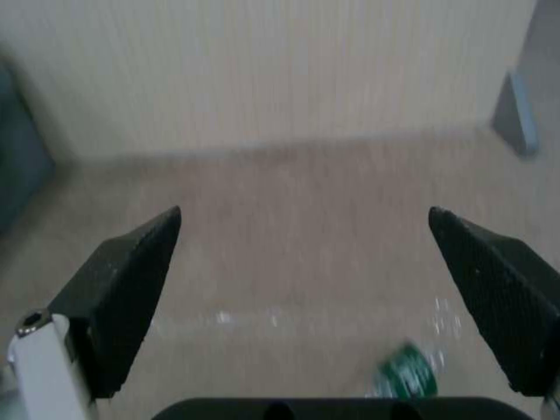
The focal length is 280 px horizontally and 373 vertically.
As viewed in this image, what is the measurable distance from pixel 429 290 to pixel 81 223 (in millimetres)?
619

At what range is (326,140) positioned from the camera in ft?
2.116

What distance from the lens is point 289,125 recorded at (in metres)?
0.730

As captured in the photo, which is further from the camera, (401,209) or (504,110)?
(504,110)

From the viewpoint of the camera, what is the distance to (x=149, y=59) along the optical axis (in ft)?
2.146

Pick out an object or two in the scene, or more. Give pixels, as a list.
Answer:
- green label [409, 374]

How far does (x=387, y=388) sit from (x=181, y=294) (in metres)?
0.305

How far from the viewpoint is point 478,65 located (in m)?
0.668

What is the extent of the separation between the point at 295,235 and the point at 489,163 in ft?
1.360

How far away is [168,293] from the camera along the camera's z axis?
445 millimetres

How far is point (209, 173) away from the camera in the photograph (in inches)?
23.74

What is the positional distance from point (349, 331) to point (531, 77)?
782mm

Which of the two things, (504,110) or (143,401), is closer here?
(143,401)

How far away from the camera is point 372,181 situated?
0.558 m

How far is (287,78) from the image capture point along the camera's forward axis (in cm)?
68.1

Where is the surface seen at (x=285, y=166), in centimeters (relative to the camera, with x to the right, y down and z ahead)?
(1.0, -7.1, 60.3)

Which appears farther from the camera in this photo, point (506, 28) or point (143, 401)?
point (506, 28)

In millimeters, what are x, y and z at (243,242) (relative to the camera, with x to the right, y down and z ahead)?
(-64, 41, 493)
